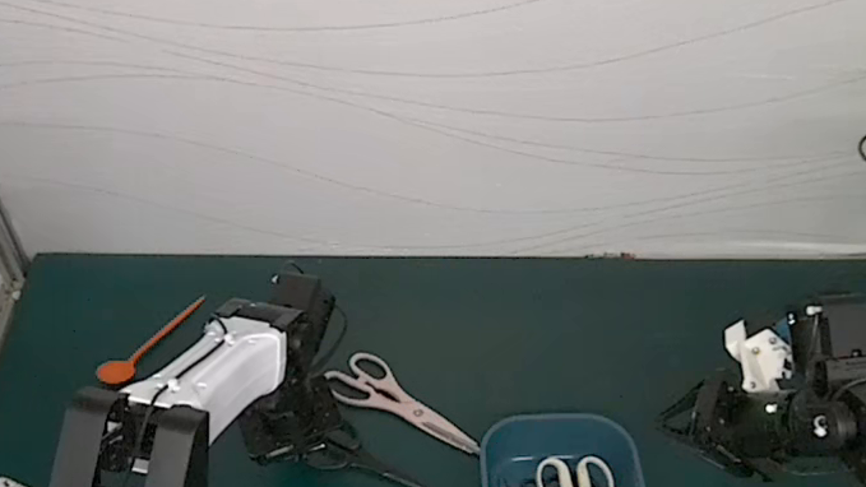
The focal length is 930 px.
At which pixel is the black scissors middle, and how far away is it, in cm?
(338, 446), 105.2 cm
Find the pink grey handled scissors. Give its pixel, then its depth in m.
(367, 379), 1.112 m
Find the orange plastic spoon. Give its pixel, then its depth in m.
(126, 370), 1.112 m
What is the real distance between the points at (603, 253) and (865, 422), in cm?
65.7
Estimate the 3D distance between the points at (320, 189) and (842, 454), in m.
0.72
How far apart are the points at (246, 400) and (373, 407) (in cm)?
36.5
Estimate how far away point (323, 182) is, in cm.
120.0
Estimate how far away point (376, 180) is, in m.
1.20
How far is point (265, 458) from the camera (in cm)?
94.5
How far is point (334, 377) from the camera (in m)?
1.11
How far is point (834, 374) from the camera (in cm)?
70.6
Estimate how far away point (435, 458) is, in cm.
105.3
